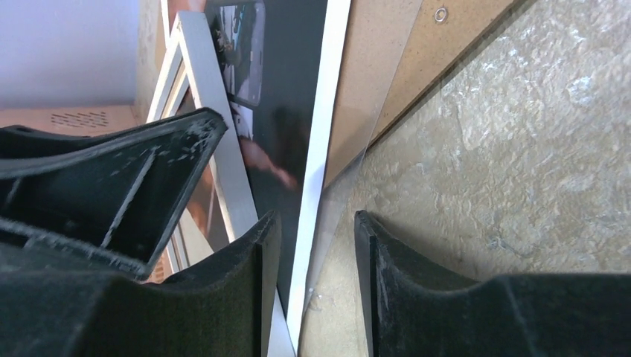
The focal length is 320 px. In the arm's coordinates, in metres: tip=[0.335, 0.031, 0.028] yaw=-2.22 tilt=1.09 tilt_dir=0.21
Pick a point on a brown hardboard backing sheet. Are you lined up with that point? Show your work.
Brown hardboard backing sheet: at (439, 41)
Going straight down, the gripper lands at: (348, 209)
Gap right in the image ≈ 0.046 m
Gap up in the image ≈ 0.071 m
Image right, in the arm's axes = (cos(yaw), sin(yaw)) = (cos(-2.22), sin(-2.22)) = (-0.605, -0.797)
Image up, in the arm's axes = (-sin(yaw), cos(yaw)) = (0.797, -0.605)
Move = gap right × image right + gap up × image up = 0.046 × (-0.605, -0.797) + 0.071 × (0.797, -0.605) = (0.029, -0.080) m
New position = tip + move = (0.335, 0.031) + (0.029, -0.080) = (0.364, -0.049) m
Distance to move = √(0.029² + (-0.080)²) = 0.085 m
Lined up (within 0.02 m)? 0.085 ≥ 0.02, so no
